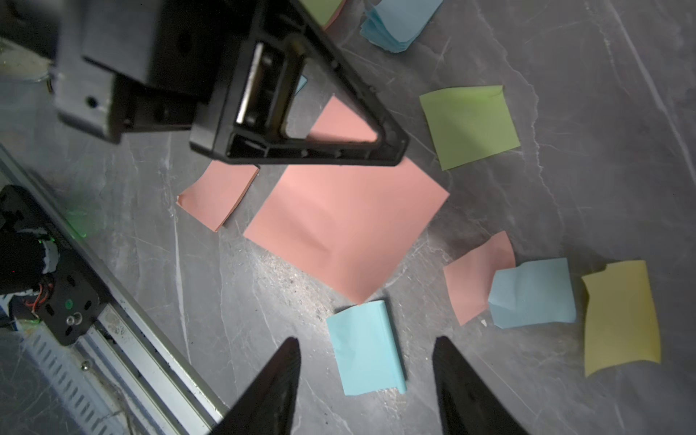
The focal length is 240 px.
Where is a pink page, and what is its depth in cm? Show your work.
Position in the image: (469, 274)
Edges: (450, 298), (514, 257)
Size in pixels = sqrt((514 - 450)**2 + (298 - 257)**2) = 76 px
Real size ~ 6.9 cm
Depth = focal length * real size / size in pixels = 240 * 6.9 / 76 = 21.8 cm
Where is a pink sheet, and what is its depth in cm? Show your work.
Position in the image: (342, 219)
Edges: (285, 170), (407, 251)
Size in pixels = sqrt((407 - 285)**2 + (251 - 170)**2) = 146 px
Real size ~ 7.5 cm
Depth = focal length * real size / size in pixels = 240 * 7.5 / 146 = 12.3 cm
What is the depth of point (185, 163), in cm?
28.0
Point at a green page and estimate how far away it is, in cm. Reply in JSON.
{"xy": [467, 114], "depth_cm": 23.4}
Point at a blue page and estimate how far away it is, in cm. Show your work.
Position in the image: (368, 361)
Edges: (336, 360), (395, 345)
Size in pixels = sqrt((395 - 336)**2 + (360 - 345)**2) = 61 px
Real size ~ 5.9 cm
Depth = focal length * real size / size in pixels = 240 * 5.9 / 61 = 23.2 cm
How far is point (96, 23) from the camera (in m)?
0.058
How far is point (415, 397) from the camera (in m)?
0.226
